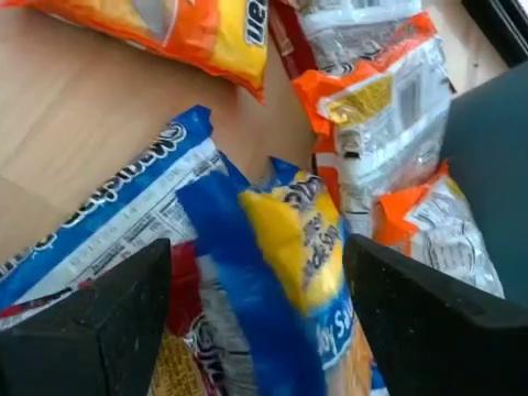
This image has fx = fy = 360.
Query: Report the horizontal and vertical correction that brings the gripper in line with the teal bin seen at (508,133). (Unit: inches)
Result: right 7.6 and up 0.4
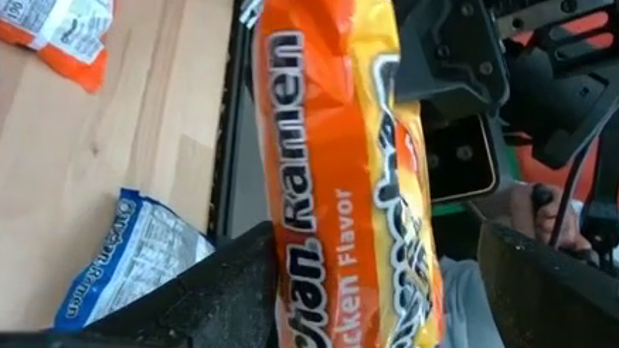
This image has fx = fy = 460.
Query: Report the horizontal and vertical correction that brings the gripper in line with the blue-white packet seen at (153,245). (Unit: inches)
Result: left 5.8 and down 4.8
